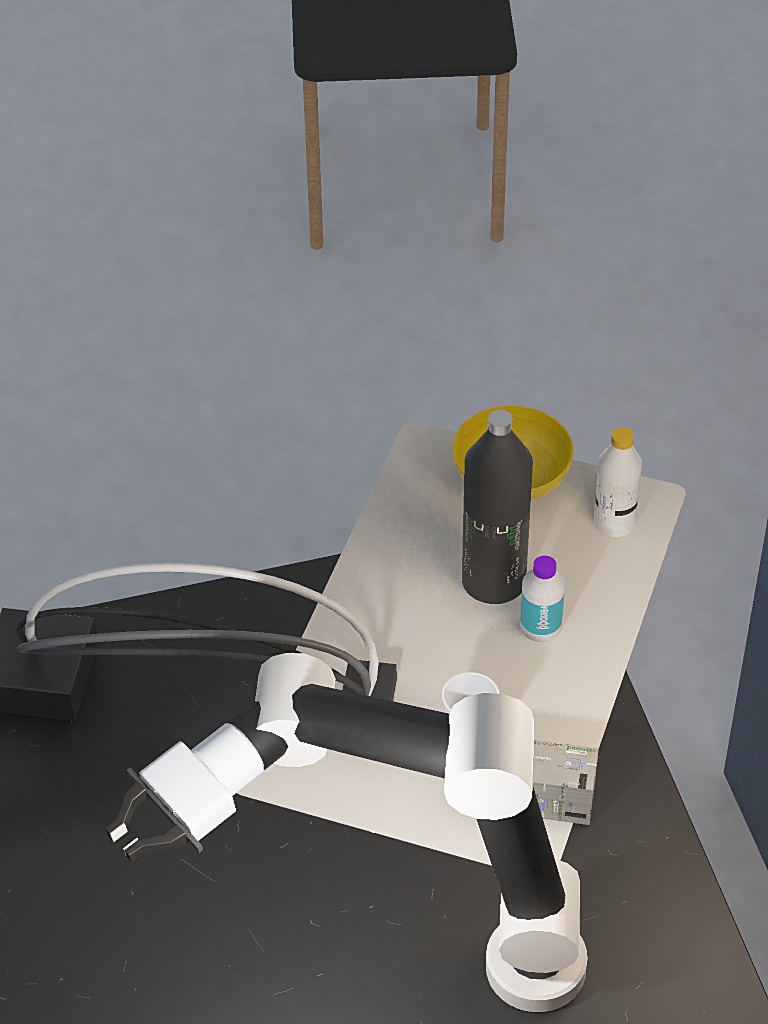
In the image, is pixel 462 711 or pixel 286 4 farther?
pixel 286 4

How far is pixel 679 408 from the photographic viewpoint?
4325 mm

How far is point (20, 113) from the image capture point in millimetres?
4982

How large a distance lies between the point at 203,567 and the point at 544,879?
1.955 feet

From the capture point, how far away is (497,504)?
9.328 feet

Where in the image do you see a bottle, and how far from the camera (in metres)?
(542, 601), 2.882 metres

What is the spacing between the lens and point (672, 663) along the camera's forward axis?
3897 mm

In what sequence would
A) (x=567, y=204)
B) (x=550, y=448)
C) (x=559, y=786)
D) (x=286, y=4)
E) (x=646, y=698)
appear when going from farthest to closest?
(x=286, y=4) > (x=567, y=204) > (x=646, y=698) > (x=550, y=448) > (x=559, y=786)

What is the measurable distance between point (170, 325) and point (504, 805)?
2386mm

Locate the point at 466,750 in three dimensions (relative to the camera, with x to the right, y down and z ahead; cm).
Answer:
(8.4, 24.4, 226.5)

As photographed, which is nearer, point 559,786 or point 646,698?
point 559,786

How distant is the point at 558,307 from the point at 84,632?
6.203 ft

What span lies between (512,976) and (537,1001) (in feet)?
0.134

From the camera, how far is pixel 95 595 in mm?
4017

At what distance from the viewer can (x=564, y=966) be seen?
2509 mm

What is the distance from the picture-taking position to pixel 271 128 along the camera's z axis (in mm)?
4935

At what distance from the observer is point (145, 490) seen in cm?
419.2

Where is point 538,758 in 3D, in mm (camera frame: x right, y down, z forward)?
(190, 303, 2723)
